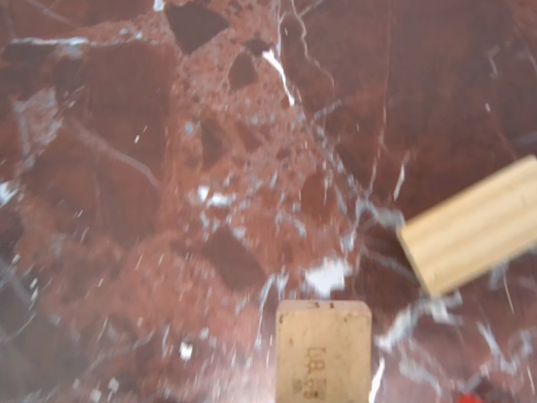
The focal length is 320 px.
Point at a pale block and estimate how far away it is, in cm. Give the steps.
Location: (499, 217)
Edges: (463, 190), (500, 262)
Size in pixels = √((500 − 463)² + (262 − 190)²) = 81 px
Physical size ≈ 3.1 cm
Distance from the camera = focal length × physical size ÷ size in pixels = 320 × 3.1 ÷ 81 = 12.2 cm
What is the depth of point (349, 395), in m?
0.08
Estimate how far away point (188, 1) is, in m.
0.16
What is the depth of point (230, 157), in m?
0.16
